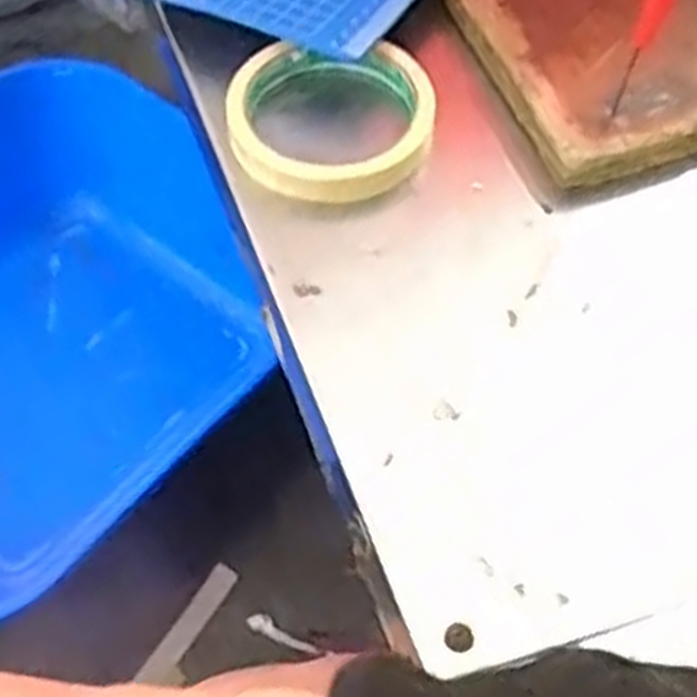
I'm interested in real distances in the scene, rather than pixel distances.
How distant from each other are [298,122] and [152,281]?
2.773 ft

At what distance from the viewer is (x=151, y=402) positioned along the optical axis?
4.246 ft

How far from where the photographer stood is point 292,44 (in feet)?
1.698

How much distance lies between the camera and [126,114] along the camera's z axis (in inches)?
55.71

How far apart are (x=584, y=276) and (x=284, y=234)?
0.427 ft

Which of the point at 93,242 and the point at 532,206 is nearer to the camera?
the point at 532,206

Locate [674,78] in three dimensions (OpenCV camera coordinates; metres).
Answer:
(0.150, -0.124, 0.510)

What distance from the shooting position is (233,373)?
129.9cm

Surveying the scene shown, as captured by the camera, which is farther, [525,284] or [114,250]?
[114,250]

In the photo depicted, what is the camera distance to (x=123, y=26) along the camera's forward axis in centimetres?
167.0

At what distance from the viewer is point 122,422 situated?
4.208ft

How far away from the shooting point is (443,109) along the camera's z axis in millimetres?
522

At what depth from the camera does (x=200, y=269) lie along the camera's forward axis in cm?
136.8

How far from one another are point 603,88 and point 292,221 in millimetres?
152

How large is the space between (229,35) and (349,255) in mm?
137

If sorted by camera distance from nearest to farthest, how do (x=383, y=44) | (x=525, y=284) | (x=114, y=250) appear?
(x=525, y=284) → (x=383, y=44) → (x=114, y=250)

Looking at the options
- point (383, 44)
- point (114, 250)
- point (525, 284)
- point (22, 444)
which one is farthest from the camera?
point (114, 250)

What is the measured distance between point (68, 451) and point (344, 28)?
853 mm

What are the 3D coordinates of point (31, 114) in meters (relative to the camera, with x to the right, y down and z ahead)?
(-0.381, -0.280, 1.319)

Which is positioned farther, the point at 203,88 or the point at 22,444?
the point at 22,444

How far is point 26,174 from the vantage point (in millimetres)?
1339

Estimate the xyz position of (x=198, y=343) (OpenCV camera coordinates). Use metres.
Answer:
(-0.179, -0.006, 1.313)

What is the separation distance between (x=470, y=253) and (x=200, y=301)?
2.935 ft
